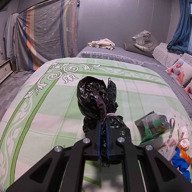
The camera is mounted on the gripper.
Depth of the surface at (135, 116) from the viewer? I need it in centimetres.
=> 22.6 centimetres
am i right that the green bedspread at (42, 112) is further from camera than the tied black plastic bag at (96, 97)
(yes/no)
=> yes
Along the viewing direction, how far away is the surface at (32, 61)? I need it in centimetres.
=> 160.9 centimetres
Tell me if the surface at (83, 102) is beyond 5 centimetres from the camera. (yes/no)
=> yes
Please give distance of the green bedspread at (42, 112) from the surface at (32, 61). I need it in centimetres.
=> 211.2 centimetres
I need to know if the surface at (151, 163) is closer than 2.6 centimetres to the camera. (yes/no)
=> no
